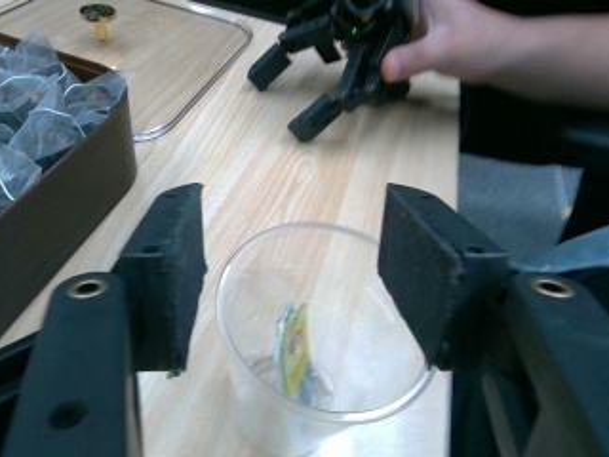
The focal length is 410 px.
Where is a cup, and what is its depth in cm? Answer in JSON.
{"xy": [305, 265], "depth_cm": 16.8}
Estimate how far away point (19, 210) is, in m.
0.188
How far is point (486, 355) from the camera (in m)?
0.081
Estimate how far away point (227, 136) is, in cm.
33.5
